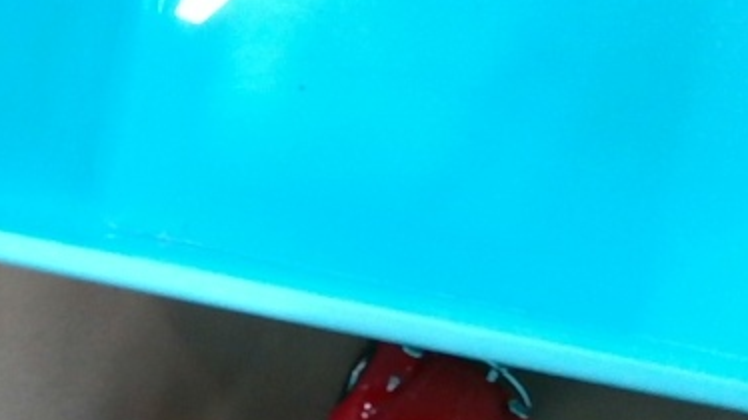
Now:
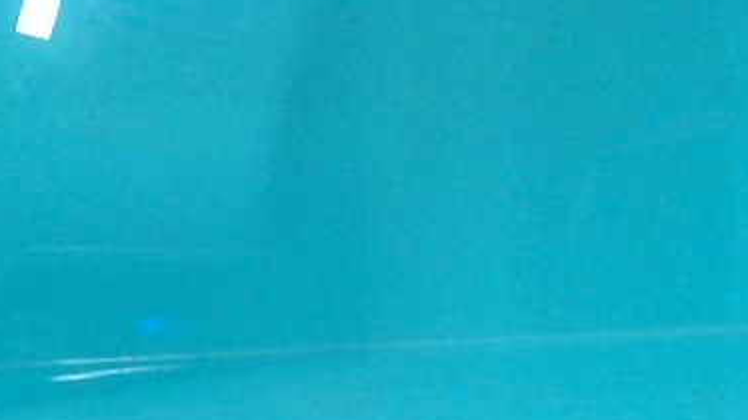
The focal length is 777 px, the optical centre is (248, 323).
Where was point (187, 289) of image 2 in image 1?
[510, 253]
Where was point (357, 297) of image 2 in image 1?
[632, 292]
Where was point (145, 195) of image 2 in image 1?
[498, 177]
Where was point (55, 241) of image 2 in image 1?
[425, 194]
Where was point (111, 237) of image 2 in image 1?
[465, 201]
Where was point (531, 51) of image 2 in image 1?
out of view
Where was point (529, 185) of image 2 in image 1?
out of view
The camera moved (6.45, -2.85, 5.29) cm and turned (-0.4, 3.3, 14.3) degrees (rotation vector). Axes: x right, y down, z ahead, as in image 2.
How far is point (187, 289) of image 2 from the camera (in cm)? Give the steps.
In image 1: (510, 253)
Lens distortion: small
Without the rotation = (510, 253) rotated by (0.4, -3.3, -14.3) degrees = (436, 193)
Shift in x = 436 - 187 = 249 px
Pixels from centre = 436 - 248 = 188 px
Depth = (focal length × move right - pixels from centre × move ahead) / shift = (777 × 6.45 - 188 × 5.29) / 249 = (5011.65 - 994.52) / 249 = 4017.13 / 249 = 16.1 cm
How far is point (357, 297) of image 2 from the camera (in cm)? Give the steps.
In image 1: (632, 292)
Lens distortion: small
Without the rotation = (632, 292) rotated by (0.4, -3.3, -14.3) degrees = (559, 201)
Shift in x = 559 - 357 = 202 px
Pixels from centre = 559 - 248 = 311 px
Depth = (focal length × move right - pixels from centre × move ahead) / shift = (777 × 6.45 - 311 × 5.29) / 202 = (5011.65 - 1645.19) / 202 = 3366.46 / 202 = 16.7 cm
